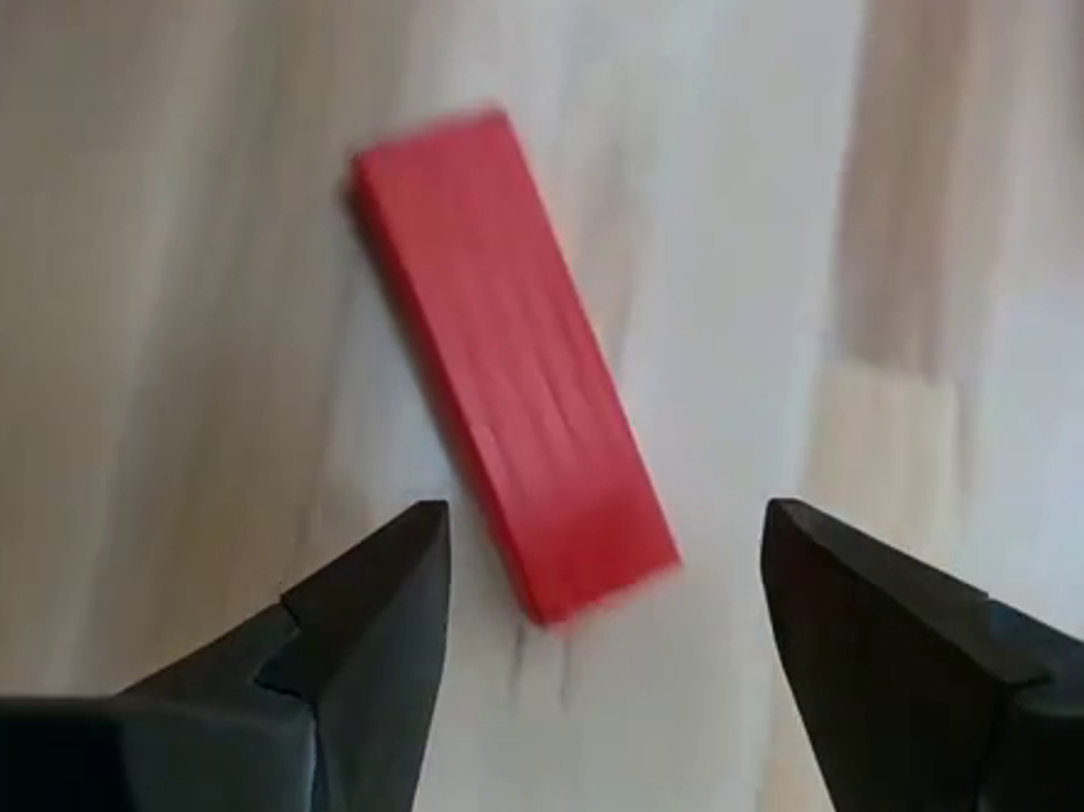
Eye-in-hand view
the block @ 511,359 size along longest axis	88 millimeters
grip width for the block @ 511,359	31 millimeters
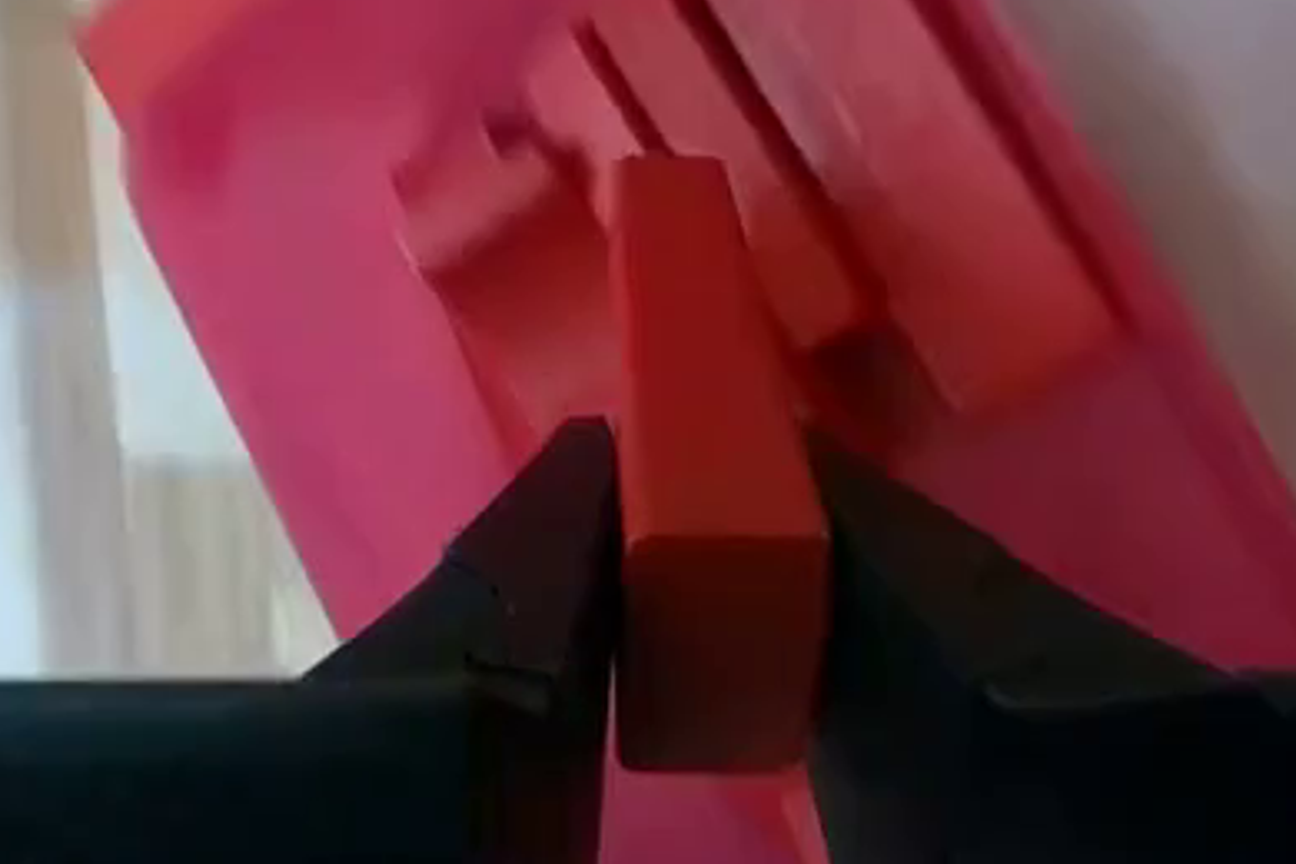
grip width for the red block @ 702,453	14 millimeters
